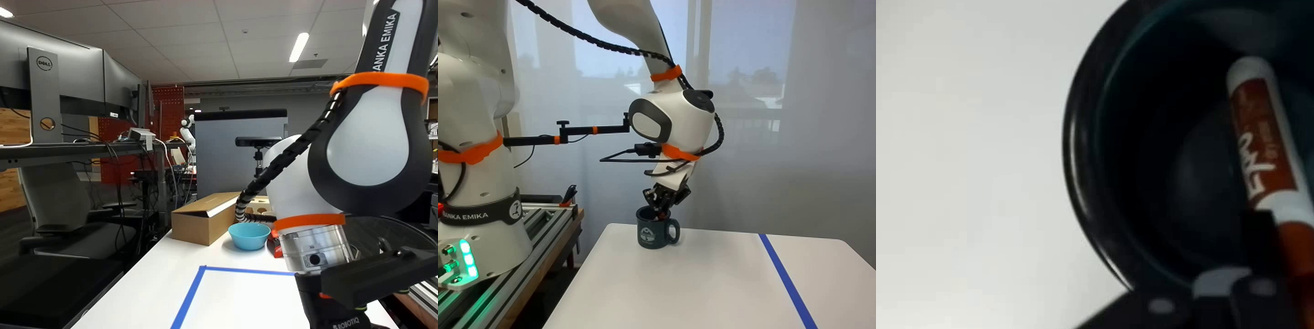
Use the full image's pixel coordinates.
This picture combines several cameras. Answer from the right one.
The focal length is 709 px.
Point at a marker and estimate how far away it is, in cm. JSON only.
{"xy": [1262, 133], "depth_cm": 20.5}
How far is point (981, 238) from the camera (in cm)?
27.6
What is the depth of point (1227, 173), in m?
0.262
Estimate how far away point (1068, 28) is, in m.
0.282
